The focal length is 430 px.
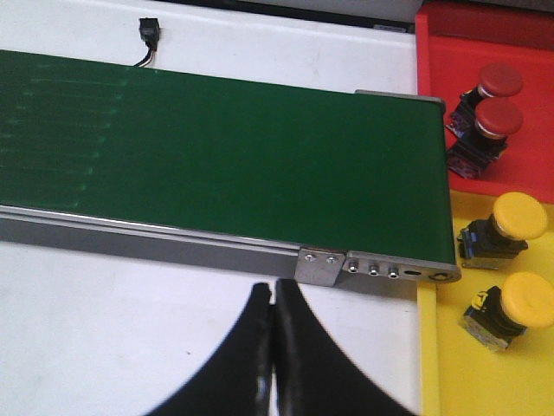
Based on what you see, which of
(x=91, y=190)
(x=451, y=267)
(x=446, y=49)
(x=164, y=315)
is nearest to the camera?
(x=451, y=267)

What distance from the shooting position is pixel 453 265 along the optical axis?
0.297 m

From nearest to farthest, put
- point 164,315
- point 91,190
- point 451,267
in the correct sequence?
point 451,267 < point 91,190 < point 164,315

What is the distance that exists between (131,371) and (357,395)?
0.302 m

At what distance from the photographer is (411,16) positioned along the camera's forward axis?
0.513m

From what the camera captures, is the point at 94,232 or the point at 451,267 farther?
the point at 94,232

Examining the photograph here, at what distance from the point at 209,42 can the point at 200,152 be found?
221 mm

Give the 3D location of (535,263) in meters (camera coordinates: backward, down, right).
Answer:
(-0.373, 0.057, 0.226)

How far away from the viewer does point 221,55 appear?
0.492 m

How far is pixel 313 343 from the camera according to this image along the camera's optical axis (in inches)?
3.22

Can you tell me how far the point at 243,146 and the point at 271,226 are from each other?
0.075 metres

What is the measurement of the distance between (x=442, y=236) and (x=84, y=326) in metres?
0.282

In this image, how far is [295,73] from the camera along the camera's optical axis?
0.483m

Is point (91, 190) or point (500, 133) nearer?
point (91, 190)

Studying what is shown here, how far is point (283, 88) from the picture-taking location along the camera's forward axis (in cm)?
37.4

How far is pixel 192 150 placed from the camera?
1.113 ft

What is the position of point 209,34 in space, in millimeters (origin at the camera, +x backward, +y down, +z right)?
(-510, -194, -77)

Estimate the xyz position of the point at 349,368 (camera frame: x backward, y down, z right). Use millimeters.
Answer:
(-74, 29, 13)

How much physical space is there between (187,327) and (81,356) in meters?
0.081

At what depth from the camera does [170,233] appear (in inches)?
12.16

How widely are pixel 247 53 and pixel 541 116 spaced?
12.90 inches

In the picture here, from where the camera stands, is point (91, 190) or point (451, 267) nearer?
point (451, 267)

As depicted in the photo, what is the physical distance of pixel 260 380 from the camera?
0.232ft
